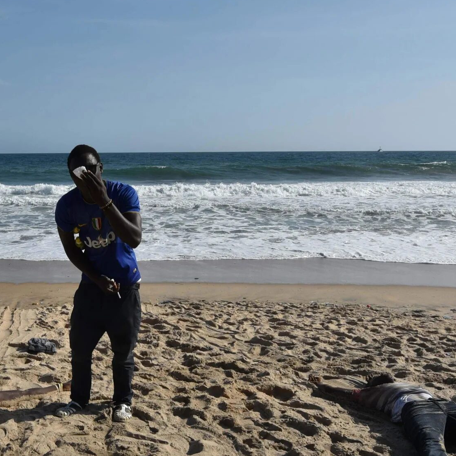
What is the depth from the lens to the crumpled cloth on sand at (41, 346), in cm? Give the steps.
Edges: (26, 345), (57, 346)
Actual size parallel to the image plane ~ 28.6 cm
Apparent size = sqrt((57 - 26)**2 + (346 - 345)**2) = 31 px
Focal length ~ 590 px
Depth = focal length * actual size / apparent size = 590 * 28.6 / 31 = 544.3 cm
